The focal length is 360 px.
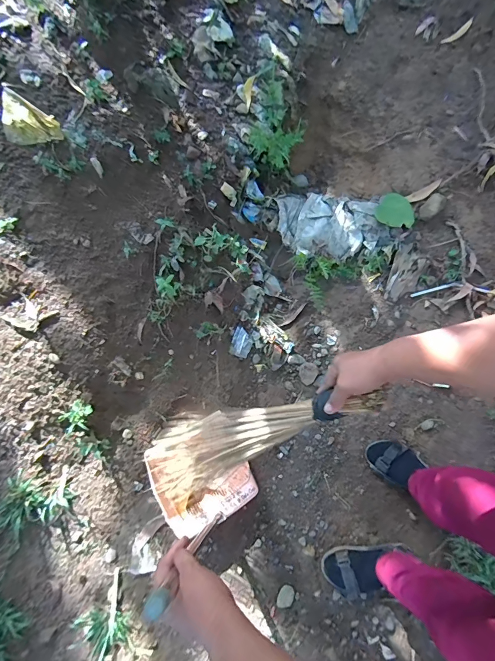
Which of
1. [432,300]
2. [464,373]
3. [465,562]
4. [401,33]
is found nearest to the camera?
[464,373]

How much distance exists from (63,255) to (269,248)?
65.7 cm

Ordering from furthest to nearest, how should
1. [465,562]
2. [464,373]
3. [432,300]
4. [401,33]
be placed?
[401,33]
[432,300]
[465,562]
[464,373]

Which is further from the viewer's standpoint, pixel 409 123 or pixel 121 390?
pixel 409 123

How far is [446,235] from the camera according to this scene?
3.864 ft

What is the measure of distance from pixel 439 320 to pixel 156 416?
937mm

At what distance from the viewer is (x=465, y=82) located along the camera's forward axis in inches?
48.97

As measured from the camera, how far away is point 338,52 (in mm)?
1306

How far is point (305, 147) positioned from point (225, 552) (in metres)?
1.410

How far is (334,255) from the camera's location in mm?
1213

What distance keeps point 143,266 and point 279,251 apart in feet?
1.574

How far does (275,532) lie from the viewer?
1.018 metres

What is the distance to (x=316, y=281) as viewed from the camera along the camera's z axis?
1210 millimetres

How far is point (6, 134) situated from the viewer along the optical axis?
1.010m

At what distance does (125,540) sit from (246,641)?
2.792ft

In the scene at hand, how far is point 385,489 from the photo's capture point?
1.029 metres

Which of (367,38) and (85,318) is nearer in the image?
(85,318)

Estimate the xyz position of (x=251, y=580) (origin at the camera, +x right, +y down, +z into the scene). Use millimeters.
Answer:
(10, 688, 1003)

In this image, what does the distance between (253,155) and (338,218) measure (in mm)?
347

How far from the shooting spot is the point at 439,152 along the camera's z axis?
1.219 metres

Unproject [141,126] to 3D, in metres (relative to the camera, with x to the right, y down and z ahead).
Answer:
(-0.326, -0.630, 1.099)

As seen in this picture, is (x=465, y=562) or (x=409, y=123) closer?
(x=465, y=562)

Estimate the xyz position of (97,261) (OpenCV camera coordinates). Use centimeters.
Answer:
(-43.5, -20.0, 104.4)
